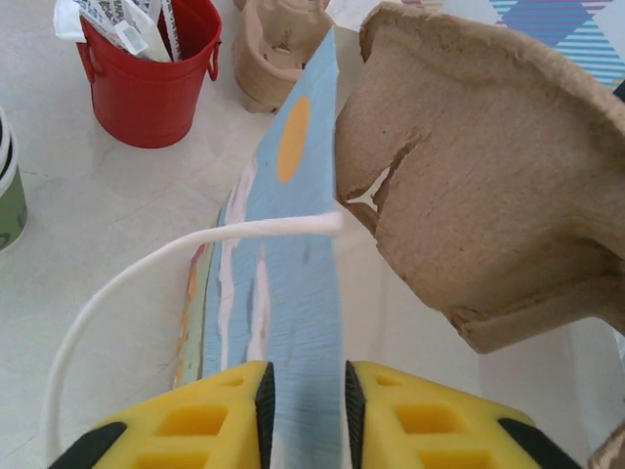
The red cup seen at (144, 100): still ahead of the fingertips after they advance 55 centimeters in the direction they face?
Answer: no
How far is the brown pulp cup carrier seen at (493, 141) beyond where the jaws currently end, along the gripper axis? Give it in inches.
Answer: ~0.2 inches
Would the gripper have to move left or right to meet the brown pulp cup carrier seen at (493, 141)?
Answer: right
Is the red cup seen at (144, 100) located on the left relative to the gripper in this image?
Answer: yes
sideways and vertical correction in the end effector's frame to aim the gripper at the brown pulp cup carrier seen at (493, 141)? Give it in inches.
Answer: 1.4 inches right, 2.2 inches up
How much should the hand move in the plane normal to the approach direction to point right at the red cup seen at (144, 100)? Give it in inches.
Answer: 5.1 inches left, 1.4 inches up
